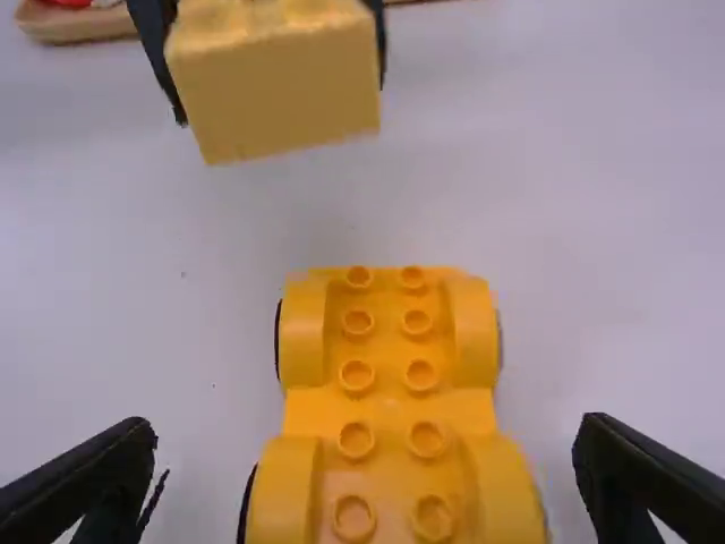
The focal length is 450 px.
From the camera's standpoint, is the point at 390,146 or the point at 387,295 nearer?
the point at 387,295

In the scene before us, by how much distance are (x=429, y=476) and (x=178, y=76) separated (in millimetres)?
90

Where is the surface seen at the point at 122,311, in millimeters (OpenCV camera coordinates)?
(-87, 12, 159)

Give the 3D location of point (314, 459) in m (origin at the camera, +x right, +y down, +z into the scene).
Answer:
(-0.010, 0.038, 0.091)

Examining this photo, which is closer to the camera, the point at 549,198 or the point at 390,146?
the point at 549,198

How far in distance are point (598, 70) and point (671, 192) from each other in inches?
4.91

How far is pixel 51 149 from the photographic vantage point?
23.1 cm

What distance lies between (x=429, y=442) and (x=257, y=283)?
0.092 meters

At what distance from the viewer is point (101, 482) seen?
7.7 centimetres

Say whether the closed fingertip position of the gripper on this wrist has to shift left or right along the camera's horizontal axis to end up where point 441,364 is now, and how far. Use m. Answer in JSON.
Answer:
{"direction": "right", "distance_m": 0.019}

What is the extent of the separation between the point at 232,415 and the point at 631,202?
184mm

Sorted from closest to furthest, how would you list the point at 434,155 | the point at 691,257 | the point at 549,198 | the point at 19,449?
the point at 19,449 < the point at 691,257 < the point at 549,198 < the point at 434,155

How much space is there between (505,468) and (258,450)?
69 mm

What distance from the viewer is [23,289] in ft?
0.548

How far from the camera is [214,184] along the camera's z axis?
20.8 centimetres

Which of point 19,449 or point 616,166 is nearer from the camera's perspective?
point 19,449

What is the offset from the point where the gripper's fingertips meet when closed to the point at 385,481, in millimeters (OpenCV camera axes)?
(4, 9, 1)

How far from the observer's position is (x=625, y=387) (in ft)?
0.445

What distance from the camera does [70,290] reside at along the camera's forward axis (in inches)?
6.54

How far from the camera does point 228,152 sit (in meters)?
0.076

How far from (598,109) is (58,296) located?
10.99 inches

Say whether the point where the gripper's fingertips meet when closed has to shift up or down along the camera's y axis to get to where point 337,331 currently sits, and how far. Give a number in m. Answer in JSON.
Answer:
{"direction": "up", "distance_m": 0.020}

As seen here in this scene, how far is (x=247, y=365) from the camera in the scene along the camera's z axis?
14.3cm

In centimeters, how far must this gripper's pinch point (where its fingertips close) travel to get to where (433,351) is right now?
3.3

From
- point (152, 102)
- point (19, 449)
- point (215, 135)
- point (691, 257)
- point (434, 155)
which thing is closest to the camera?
point (215, 135)

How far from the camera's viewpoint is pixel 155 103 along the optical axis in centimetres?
26.1

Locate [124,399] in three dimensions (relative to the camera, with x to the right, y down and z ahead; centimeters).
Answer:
(-7.4, 3.8, 13.6)
